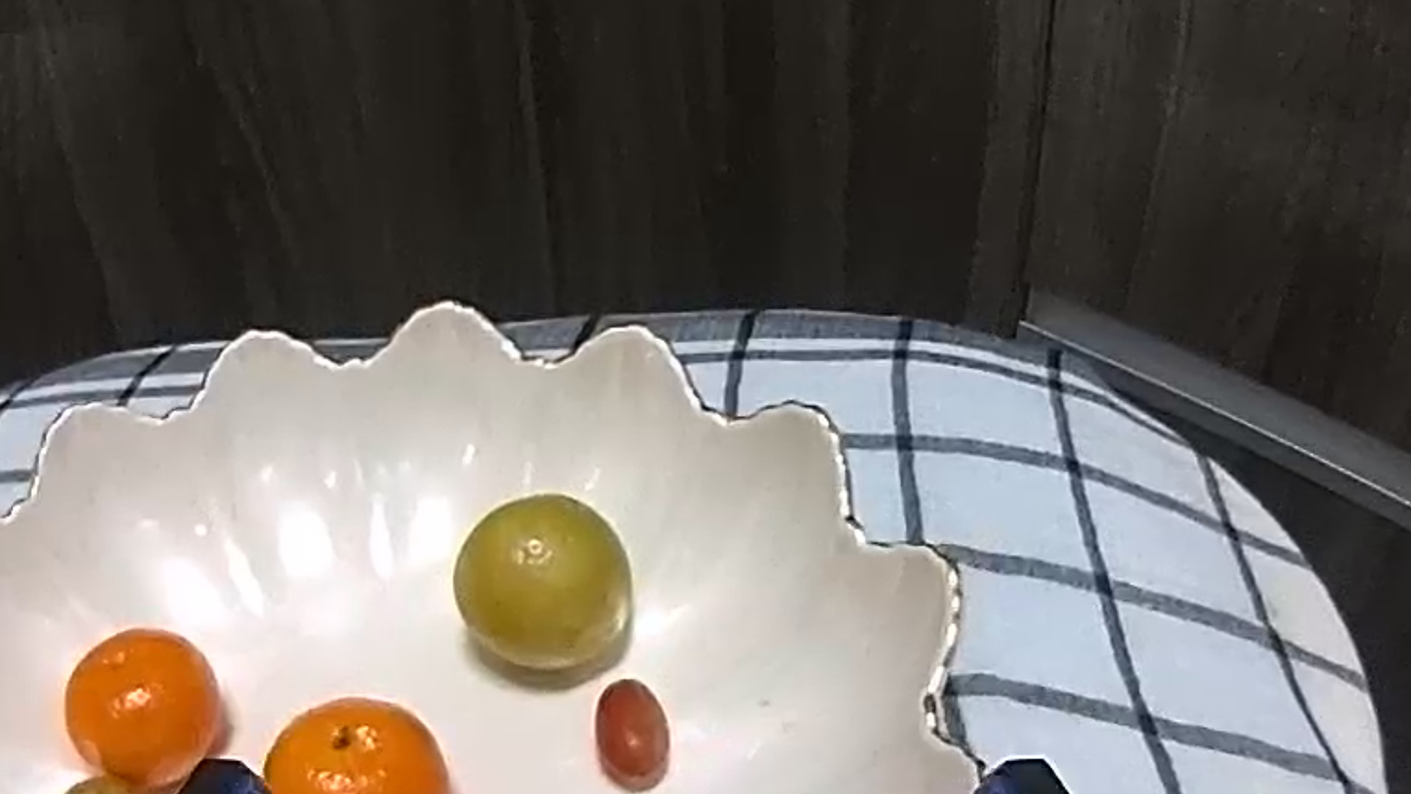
<question>Give your best guess for how wide the yellow-green round fruit located at (537, 583) is. (Unit: inches)</question>
<answer>approximately 1.9 in</answer>
<question>Estimate how far from the lens the yellow-green round fruit located at (537, 583) is. (Unit: inches)</question>
<answer>approximately 11.6 in</answer>
